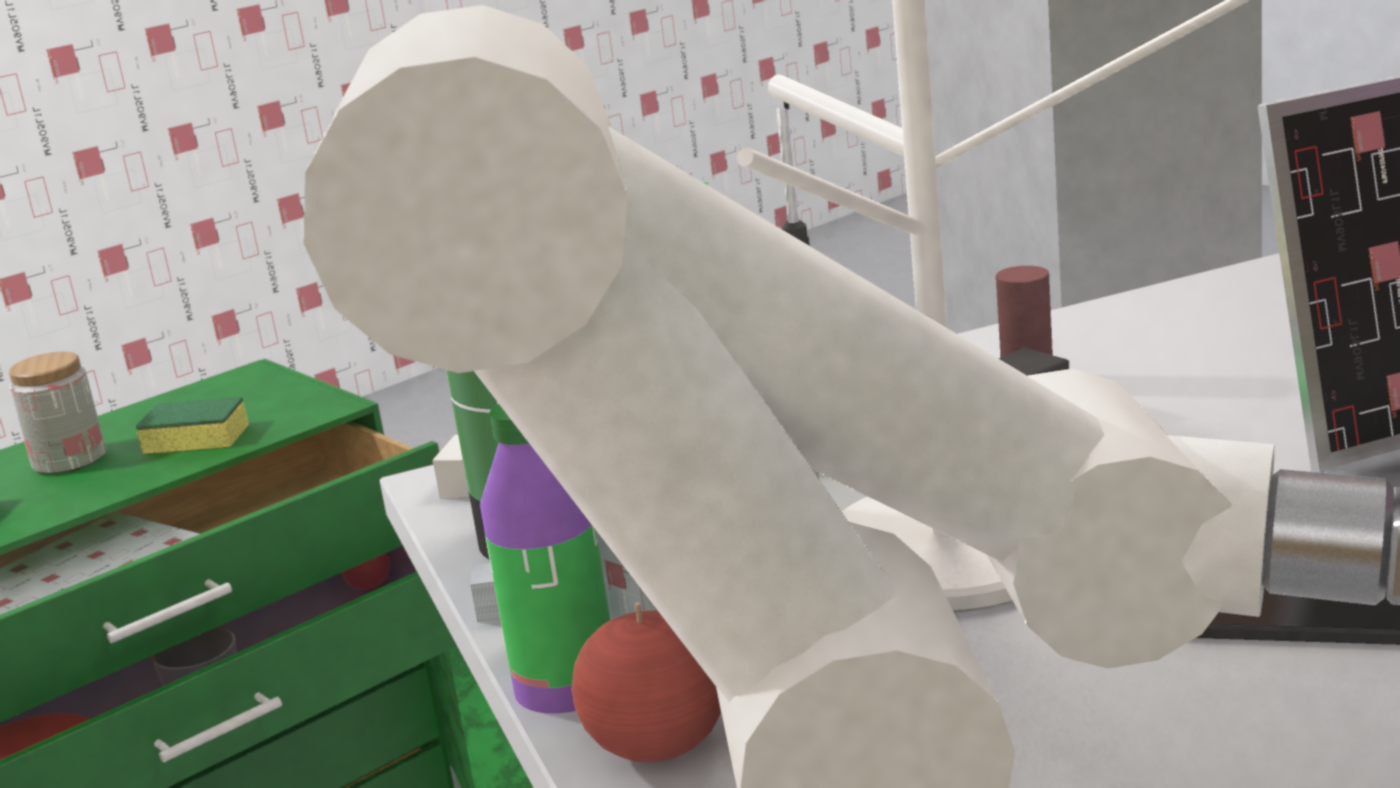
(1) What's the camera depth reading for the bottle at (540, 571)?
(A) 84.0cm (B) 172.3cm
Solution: (A)
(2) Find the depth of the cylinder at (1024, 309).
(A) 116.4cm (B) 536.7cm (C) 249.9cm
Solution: (A)
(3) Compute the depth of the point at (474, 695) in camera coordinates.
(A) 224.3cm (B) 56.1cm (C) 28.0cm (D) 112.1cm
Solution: (A)
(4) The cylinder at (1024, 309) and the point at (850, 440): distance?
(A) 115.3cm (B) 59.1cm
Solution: (B)
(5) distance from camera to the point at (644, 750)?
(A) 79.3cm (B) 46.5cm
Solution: (A)
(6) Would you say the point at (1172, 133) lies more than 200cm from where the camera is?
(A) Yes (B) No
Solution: (A)
